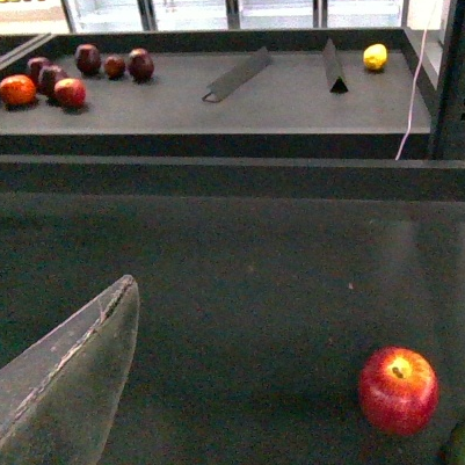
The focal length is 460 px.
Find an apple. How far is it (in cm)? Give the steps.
Location: (399, 386)
Edge pixels: (398, 347), (398, 434)
Size in the image = 434 − 347 = 87 px
True size ≈ 8.1 cm
Depth = focal length × true size ÷ size in the image = 460 × 8.1 ÷ 87 = 42.8 cm
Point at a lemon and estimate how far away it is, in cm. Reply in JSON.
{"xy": [376, 53], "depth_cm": 133.0}
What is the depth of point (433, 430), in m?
0.471
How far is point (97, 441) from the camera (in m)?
0.084
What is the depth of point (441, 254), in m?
0.702
